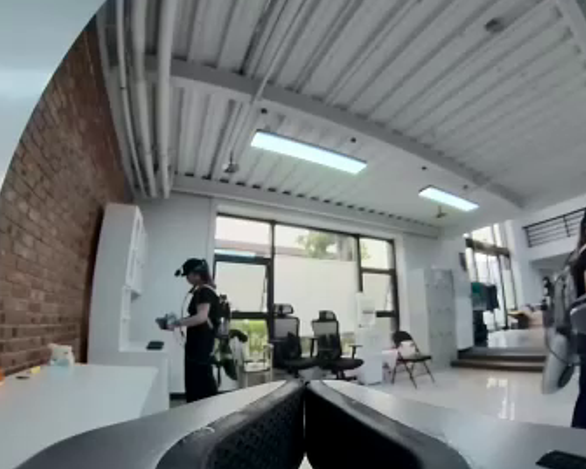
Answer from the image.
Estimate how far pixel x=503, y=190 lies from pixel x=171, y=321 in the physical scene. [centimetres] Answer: 488.4cm
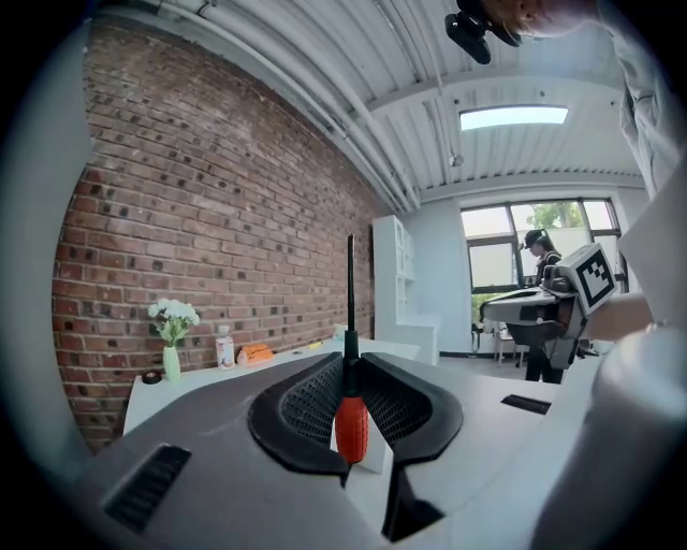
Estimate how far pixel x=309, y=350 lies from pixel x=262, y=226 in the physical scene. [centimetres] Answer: 73.5cm
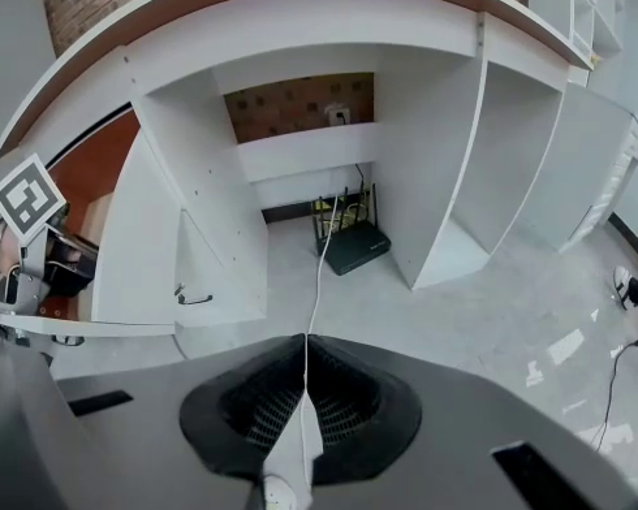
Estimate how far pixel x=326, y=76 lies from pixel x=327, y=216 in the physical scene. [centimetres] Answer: 61.5cm
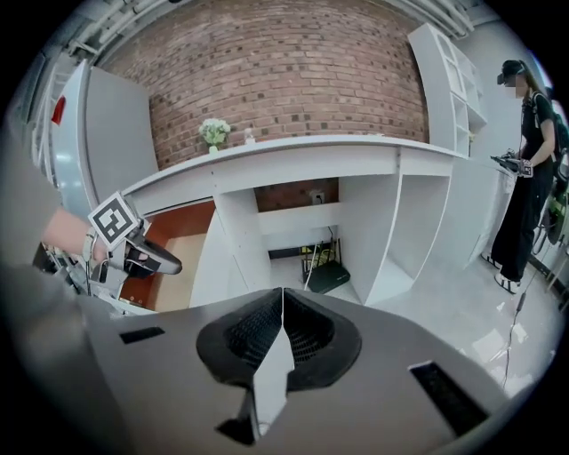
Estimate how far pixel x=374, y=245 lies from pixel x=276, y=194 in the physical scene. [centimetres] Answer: 67.0cm
